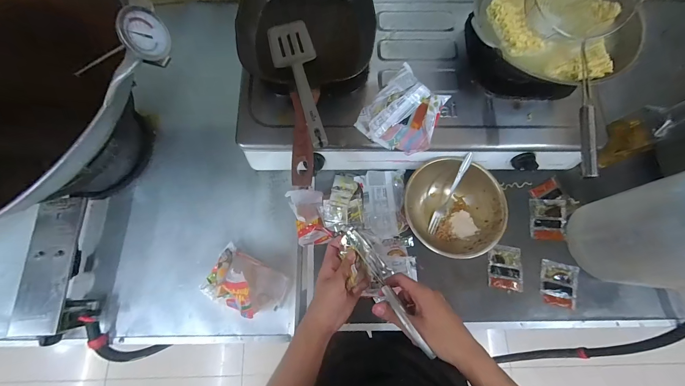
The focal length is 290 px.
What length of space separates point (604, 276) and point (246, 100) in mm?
754

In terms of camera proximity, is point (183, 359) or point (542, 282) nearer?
point (542, 282)

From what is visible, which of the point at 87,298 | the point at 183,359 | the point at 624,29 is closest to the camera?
the point at 624,29

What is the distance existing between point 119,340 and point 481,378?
0.633m

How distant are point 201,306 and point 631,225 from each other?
0.774 m

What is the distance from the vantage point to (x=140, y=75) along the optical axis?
59.5 centimetres

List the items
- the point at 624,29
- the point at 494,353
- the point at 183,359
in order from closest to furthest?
1. the point at 624,29
2. the point at 494,353
3. the point at 183,359

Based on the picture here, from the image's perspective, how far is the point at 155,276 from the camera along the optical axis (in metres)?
0.591

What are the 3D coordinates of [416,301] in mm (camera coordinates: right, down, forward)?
(103, 151, 404)

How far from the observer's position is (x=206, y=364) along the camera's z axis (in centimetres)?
153.1

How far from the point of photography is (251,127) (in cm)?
54.4

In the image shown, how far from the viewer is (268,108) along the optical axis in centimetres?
55.7

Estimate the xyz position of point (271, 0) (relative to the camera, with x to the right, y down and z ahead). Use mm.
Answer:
(-133, -359, 539)

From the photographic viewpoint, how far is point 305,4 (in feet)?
1.814

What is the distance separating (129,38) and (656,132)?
78.9cm

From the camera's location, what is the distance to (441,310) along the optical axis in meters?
0.389

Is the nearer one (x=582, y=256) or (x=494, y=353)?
(x=582, y=256)

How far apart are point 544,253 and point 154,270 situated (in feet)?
2.630

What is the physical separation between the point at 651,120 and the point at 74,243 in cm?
109.4

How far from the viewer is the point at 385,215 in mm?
561

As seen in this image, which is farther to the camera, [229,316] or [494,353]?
[494,353]

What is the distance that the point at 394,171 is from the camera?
59.4cm

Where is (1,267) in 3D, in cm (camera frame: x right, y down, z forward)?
(-70.1, 15.2, 59.5)
